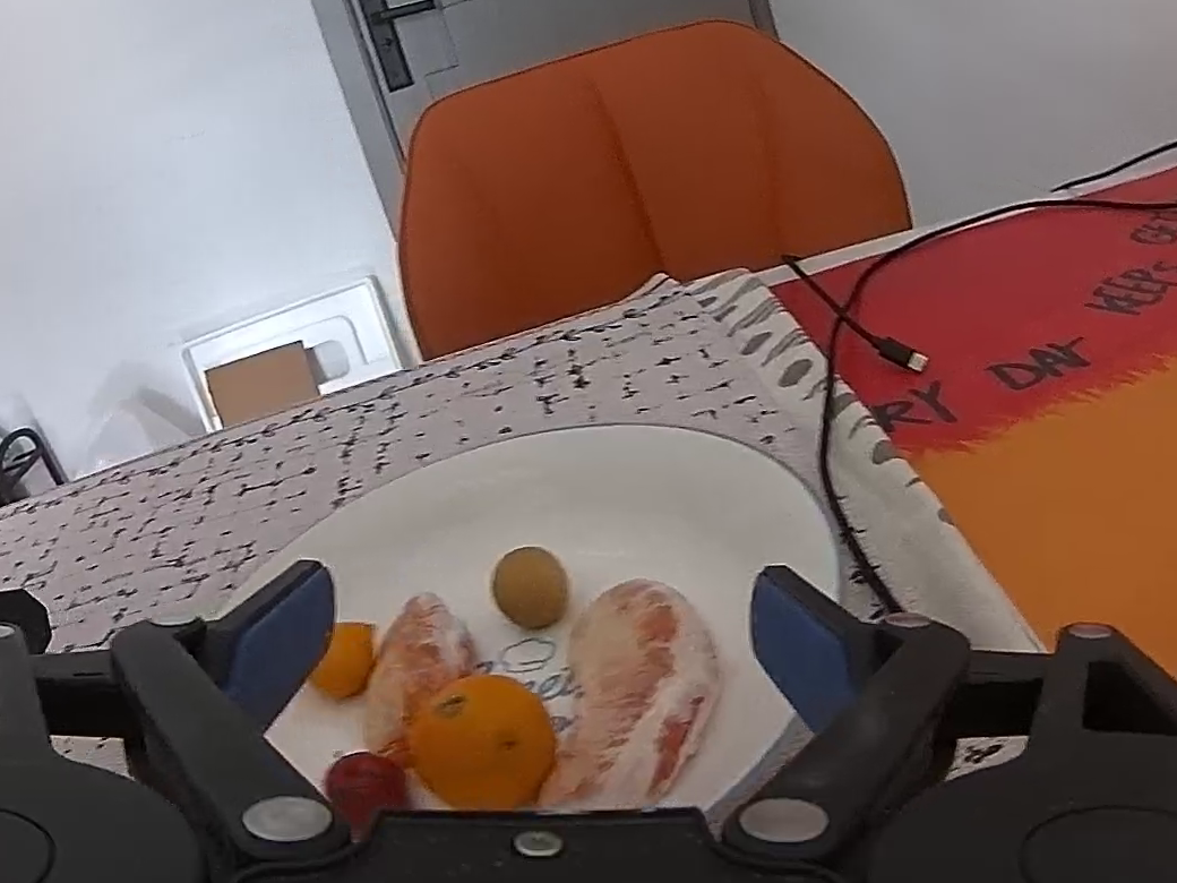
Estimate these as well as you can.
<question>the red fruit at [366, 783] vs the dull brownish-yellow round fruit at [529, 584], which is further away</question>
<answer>Looks like the dull brownish-yellow round fruit.</answer>
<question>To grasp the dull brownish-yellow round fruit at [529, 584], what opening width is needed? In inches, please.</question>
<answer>1.0in</answer>
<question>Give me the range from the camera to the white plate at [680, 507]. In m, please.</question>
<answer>The camera is 0.281m from the white plate at [680, 507].</answer>
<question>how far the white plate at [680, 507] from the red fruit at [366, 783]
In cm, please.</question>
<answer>That's roughly 13.7cm.</answer>
